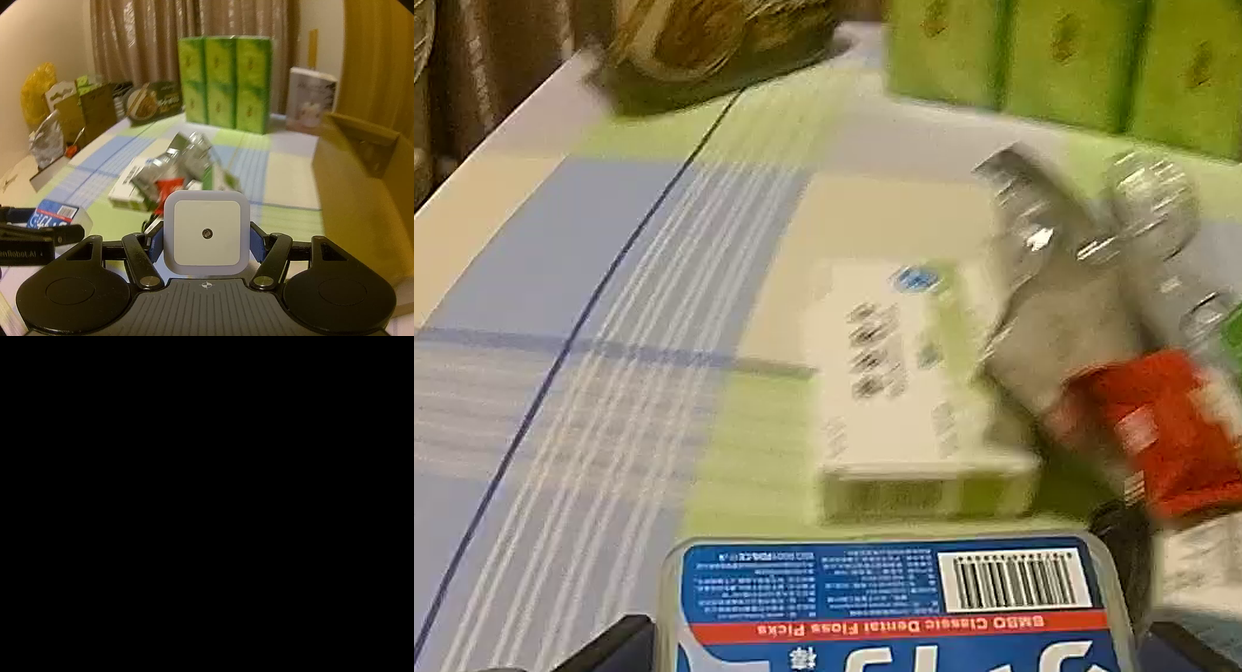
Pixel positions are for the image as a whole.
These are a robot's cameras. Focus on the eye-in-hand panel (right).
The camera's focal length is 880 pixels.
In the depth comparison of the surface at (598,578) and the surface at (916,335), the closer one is the surface at (598,578).
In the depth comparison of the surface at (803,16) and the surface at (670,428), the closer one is the surface at (670,428).
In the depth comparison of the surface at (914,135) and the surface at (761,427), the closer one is the surface at (761,427).
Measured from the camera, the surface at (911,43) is fifty-five centimetres away.
